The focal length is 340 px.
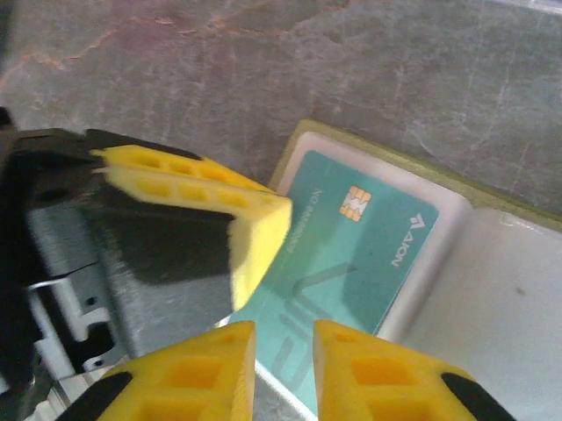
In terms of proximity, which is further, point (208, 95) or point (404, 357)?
point (208, 95)

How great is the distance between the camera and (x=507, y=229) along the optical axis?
0.10m

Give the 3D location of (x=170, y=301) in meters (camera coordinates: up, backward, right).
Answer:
(-0.026, -0.096, -0.032)

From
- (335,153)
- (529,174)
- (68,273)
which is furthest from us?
(335,153)

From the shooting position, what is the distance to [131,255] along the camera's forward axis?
0.08 meters

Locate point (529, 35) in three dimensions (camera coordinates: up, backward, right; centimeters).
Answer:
(5.4, -10.7, 7.7)

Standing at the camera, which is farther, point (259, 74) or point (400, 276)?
point (259, 74)

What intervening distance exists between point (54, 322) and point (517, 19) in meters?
0.16

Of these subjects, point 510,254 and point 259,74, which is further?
point 259,74

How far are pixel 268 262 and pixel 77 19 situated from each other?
0.790 ft

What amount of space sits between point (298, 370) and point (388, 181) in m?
0.08

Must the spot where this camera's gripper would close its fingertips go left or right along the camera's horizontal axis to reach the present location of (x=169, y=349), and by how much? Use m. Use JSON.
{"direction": "left", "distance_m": 0.025}

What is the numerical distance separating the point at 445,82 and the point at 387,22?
0.110 ft

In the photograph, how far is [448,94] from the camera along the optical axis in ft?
0.39

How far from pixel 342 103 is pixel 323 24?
3.7 centimetres

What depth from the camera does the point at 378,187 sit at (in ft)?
0.40

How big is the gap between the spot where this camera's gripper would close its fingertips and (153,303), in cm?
3.7

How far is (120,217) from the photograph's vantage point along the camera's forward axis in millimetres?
78

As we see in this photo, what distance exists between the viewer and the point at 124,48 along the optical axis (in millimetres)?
212

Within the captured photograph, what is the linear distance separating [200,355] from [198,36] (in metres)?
0.17

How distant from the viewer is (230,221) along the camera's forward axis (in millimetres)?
93

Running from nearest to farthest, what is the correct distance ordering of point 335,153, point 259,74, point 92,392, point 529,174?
1. point 92,392
2. point 529,174
3. point 335,153
4. point 259,74

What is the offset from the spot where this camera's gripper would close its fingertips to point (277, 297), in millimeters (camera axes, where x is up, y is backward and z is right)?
(-1, -43, -3)

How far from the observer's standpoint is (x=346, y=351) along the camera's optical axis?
7.2 centimetres

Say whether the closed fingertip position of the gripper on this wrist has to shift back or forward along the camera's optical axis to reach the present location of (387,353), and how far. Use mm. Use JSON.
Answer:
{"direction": "back", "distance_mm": 22}

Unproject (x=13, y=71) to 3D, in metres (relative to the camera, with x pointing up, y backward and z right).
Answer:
(0.116, -0.289, -0.230)

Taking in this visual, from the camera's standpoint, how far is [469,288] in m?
0.10
